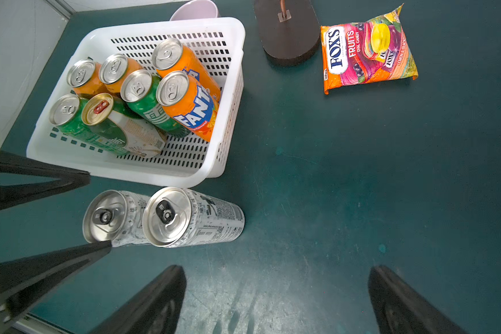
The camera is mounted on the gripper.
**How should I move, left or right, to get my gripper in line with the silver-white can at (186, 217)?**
left

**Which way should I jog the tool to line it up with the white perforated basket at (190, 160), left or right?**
left

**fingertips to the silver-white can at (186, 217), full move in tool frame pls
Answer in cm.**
8.7 to the left, 3.8 down and 8.6 forward

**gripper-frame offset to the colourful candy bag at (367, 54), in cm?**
16.3 to the right, 10.4 up and 32.4 forward

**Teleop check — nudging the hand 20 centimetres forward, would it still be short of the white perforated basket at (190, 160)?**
yep

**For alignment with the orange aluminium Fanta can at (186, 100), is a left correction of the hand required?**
yep

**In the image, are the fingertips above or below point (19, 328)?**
above

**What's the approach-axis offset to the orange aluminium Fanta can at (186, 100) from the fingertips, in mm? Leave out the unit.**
221

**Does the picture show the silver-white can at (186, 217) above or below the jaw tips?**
above

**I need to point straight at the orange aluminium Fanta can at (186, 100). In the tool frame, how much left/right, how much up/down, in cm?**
12.5 to the left and 4.6 up

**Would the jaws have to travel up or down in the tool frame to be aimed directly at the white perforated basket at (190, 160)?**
down

